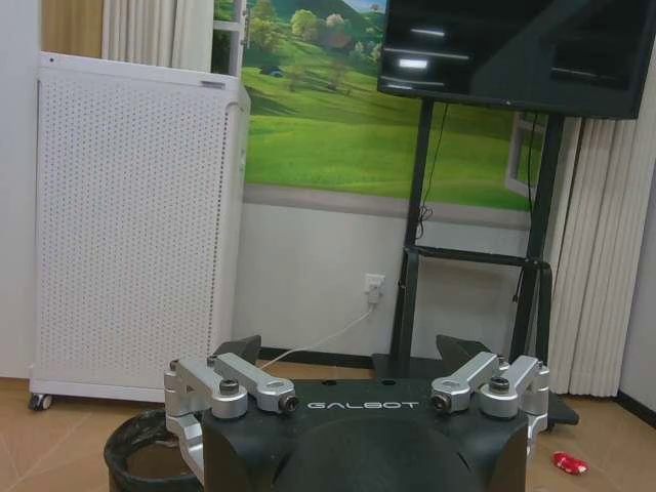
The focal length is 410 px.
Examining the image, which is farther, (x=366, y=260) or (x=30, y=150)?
(x=366, y=260)

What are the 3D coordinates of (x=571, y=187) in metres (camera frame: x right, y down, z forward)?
(0.998, -0.260, 1.650)

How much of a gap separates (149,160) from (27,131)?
1.212 ft

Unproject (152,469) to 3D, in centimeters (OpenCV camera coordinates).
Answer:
(-36.2, 45.1, 82.3)

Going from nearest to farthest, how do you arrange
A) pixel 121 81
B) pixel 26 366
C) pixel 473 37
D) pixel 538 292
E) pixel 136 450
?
pixel 136 450
pixel 121 81
pixel 26 366
pixel 473 37
pixel 538 292

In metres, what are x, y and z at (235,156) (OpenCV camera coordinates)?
(-0.286, -0.288, 1.236)

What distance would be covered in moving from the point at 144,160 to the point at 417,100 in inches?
43.65

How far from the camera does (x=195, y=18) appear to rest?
147.4 cm

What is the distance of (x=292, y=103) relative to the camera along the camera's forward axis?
1.673 m

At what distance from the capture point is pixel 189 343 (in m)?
1.239

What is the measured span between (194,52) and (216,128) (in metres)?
0.530

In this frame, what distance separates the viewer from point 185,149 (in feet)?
3.820

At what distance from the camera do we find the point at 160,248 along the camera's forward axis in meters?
1.198

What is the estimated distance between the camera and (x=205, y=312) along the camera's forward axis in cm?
123.2

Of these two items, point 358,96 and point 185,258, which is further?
point 358,96

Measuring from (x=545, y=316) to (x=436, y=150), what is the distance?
79.4 centimetres

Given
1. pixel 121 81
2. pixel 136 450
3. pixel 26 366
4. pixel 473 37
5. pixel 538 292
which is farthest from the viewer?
pixel 538 292

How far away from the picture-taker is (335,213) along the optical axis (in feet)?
5.710

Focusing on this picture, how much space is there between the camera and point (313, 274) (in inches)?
69.76

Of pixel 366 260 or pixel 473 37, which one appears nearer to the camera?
pixel 473 37

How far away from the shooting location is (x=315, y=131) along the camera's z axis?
1.692m

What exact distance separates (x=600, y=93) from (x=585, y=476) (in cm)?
129.5

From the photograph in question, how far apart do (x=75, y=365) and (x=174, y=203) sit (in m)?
0.590
